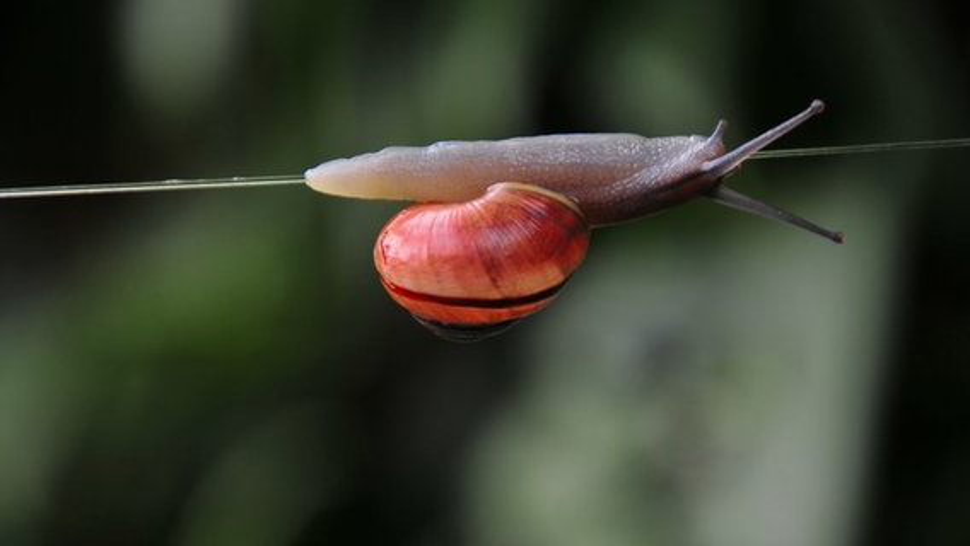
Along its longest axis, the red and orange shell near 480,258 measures 0.020 meters.
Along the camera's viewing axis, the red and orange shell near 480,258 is 0.140 meters out.
